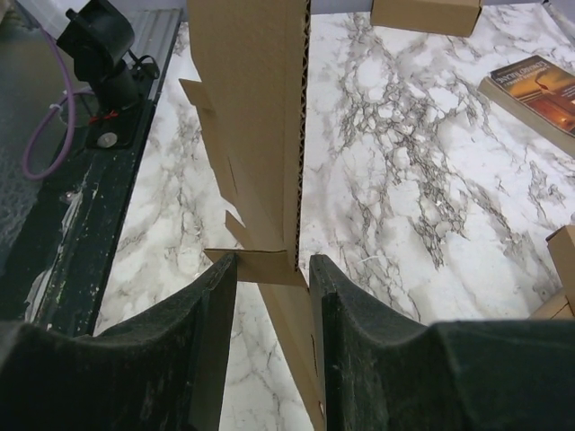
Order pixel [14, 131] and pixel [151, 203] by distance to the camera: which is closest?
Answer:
pixel [151, 203]
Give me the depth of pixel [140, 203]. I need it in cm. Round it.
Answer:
46
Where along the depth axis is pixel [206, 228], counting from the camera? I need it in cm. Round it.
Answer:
44
